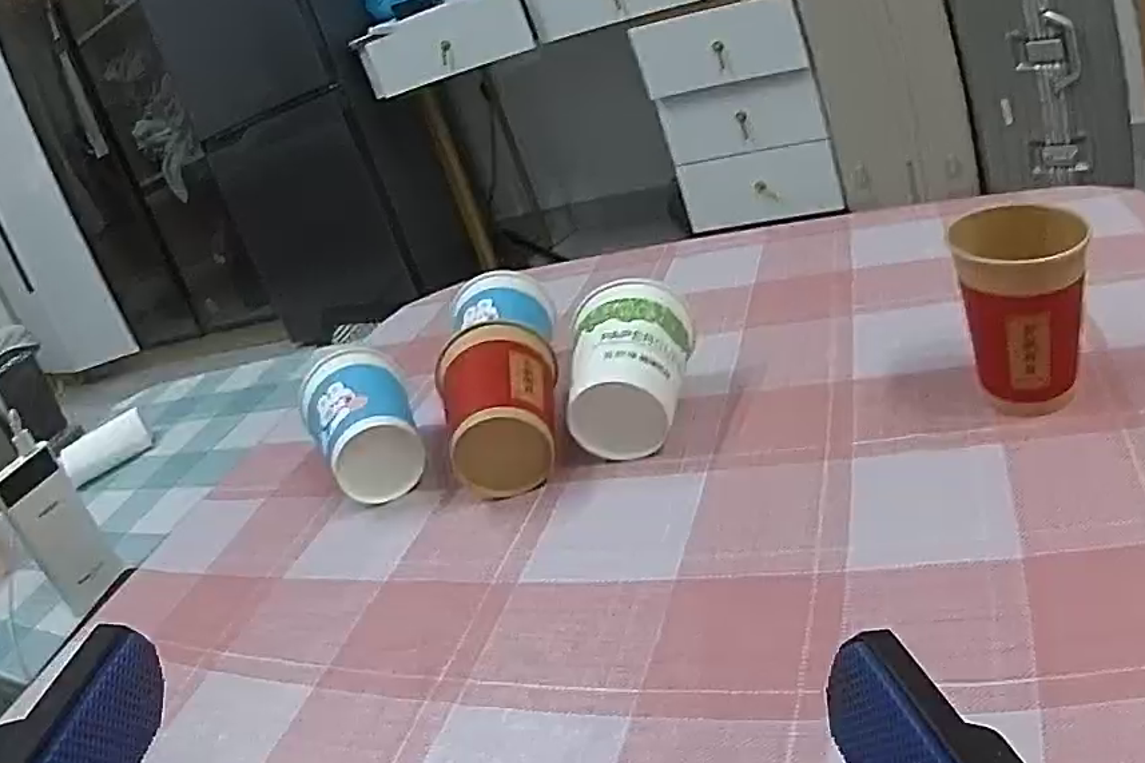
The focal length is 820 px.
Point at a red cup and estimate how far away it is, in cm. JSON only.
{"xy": [497, 373], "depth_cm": 45.3}
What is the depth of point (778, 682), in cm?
27.7
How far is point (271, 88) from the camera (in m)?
1.970
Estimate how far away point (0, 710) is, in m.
0.702
